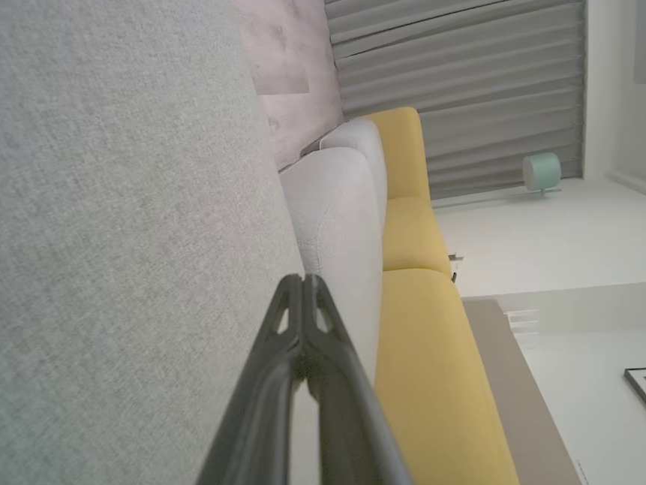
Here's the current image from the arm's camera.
sensor-to-pixel x=270, y=75 distance: 1.55 meters
sensor-to-pixel x=337, y=55 distance: 3.35 meters
sensor-to-pixel x=152, y=167 distance: 0.17 meters
sensor-to-pixel x=589, y=137 distance: 3.27 meters
sensor-to-pixel x=383, y=21 distance: 3.20 meters
sensor-to-pixel x=449, y=206 distance: 3.41 meters
estimated depth of pixel x=644, y=106: 2.90 meters
